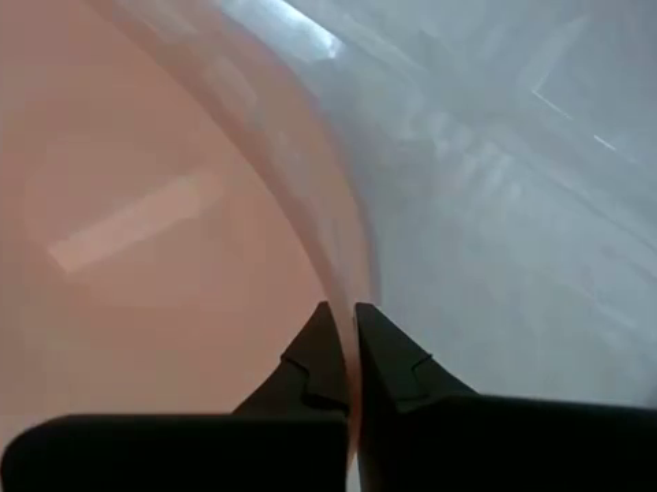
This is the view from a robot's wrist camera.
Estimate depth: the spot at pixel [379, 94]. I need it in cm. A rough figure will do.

19 cm

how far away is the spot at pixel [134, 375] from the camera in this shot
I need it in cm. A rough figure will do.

15 cm

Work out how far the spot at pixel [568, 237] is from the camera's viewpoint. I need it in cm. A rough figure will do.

20 cm

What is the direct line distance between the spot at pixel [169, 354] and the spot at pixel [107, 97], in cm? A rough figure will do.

9 cm

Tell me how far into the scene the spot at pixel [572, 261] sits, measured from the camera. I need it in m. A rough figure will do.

0.21 m

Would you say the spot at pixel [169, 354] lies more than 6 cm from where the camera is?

Yes

